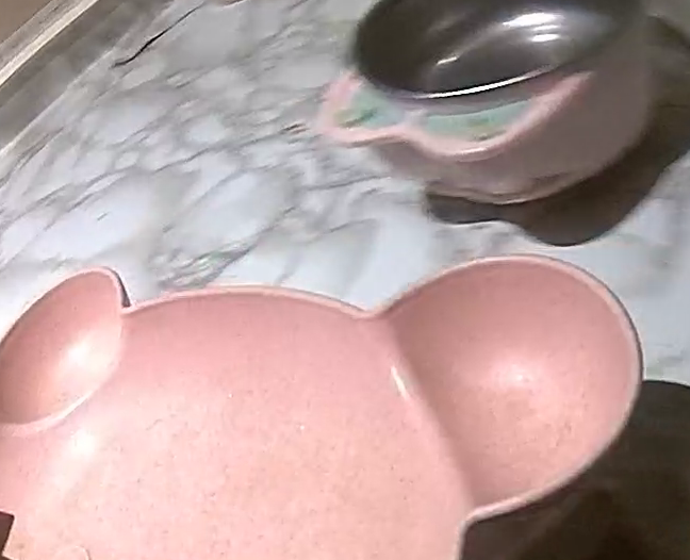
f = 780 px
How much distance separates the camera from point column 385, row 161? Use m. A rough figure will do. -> Around 0.31 m.
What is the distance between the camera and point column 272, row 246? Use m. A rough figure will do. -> Around 0.39 m.
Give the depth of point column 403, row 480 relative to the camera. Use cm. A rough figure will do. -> Around 18 cm.
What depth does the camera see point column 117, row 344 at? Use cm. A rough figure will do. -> Around 24 cm.
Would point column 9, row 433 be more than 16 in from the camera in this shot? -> No.
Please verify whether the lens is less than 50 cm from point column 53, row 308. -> Yes.
